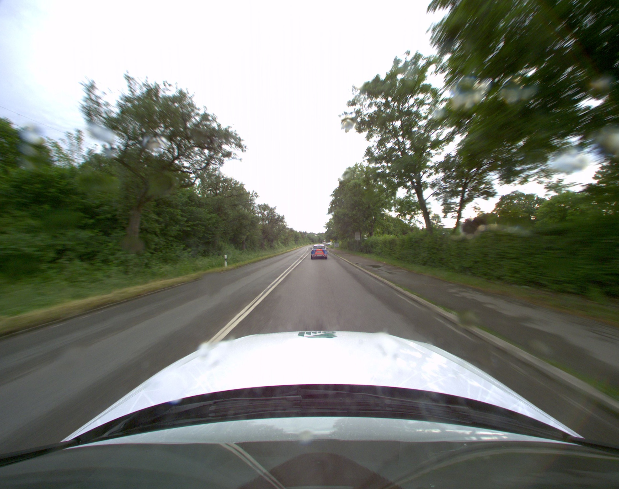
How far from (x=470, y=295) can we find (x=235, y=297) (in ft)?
20.8

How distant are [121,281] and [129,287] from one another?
64.5 inches

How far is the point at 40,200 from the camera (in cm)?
1096

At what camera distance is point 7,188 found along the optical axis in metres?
10.4

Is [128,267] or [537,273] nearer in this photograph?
[537,273]

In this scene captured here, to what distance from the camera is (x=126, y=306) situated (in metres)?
6.20

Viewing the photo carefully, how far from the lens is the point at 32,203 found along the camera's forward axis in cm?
1044

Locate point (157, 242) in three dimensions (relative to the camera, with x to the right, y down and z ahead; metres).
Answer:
(-10.36, -0.04, 15.29)

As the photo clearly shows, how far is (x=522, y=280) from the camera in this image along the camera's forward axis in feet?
23.8

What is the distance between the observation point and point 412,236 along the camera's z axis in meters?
15.3

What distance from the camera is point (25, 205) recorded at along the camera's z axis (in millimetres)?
10612

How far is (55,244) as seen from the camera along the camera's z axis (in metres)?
9.86

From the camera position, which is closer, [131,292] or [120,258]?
[131,292]

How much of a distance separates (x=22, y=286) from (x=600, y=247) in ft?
54.4

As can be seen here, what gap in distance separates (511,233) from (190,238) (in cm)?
1980

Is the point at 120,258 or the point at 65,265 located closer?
the point at 65,265

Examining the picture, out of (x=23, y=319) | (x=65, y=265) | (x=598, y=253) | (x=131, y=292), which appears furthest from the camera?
(x=65, y=265)

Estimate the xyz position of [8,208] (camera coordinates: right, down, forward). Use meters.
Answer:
(-13.11, -1.47, 9.92)

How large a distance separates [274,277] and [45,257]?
905cm

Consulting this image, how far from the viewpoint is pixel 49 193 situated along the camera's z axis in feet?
34.8

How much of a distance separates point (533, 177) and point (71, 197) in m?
24.5

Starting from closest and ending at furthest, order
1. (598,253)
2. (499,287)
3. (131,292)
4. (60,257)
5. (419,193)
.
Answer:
(598,253) < (499,287) < (131,292) < (60,257) < (419,193)

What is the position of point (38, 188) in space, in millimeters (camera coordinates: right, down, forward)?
(-12338, -2422, 10380)
